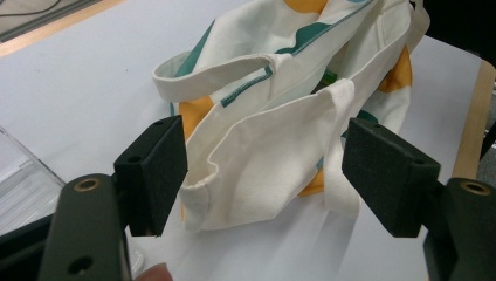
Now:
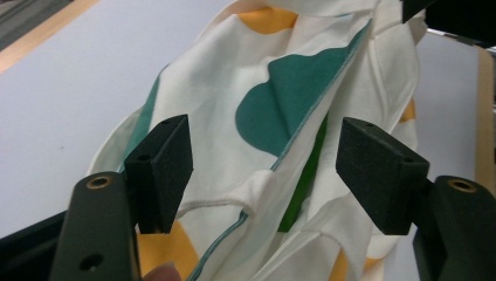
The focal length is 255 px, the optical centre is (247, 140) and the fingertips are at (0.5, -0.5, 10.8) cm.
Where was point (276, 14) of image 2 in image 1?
out of view
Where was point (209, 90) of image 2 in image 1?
[249, 38]
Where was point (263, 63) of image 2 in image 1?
[293, 35]
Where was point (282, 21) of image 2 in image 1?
[313, 5]
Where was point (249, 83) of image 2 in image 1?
[279, 46]
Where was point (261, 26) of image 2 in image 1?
[295, 4]
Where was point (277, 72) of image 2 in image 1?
[303, 37]
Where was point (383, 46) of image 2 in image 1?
[388, 17]
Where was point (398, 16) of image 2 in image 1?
out of view
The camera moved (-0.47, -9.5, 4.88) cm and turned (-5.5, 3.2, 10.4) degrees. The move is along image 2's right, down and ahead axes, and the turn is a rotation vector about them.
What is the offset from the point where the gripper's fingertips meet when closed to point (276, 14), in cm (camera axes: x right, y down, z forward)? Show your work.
Match in image 1: out of view, so can't triangulate
Depth by eye ~ 26.3 cm
Right of the camera = (x - centre x) * depth / focal length = (276 - 247) * 26.3 / 255 = 3.0 cm
Down from the camera = (y - centre y) * depth / focal length = (14 - 140) * 26.3 / 255 = -13.0 cm
Offset = (right, down, depth) - fingertips = (3.0, -13.0, 26.3) - (0.5, -0.5, 10.8) = (2.5, -12.5, 15.5) cm
Would the fingertips close on that exact spot? no
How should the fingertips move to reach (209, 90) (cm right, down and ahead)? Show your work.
Match in image 1: (249, 38)
Lens distortion: small
Without the rotation = (249, 38) rotated by (5.5, -3.2, -10.4) degrees = (213, 11)
Disparity in y = 11 - 90 = -79 px
Pixels from centre = 11 - 140 = -129 px
Depth = (focal length * move down - pixels from centre * move ahead) / disparity = (255 * (-9.5) - (-129) * 4.88) / (-79) = (-2422.5 - (-629.52)) / (-79) = -1792.98 / (-79) = 22.7 cm
Right of the camera = (x - centre x) * depth / focal length = (209 - 247) * 22.7 / 255 = -3.4 cm
Down from the camera = (y - centre y) * depth / focal length = (90 - 140) * 22.7 / 255 = -4.5 cm
Offset = (right, down, depth) - fingertips = (-3.4, -4.5, 22.7) - (0.5, -0.5, 10.8) = (-3.9, -4.0, 11.9) cm
Would the fingertips close on that exact spot? no
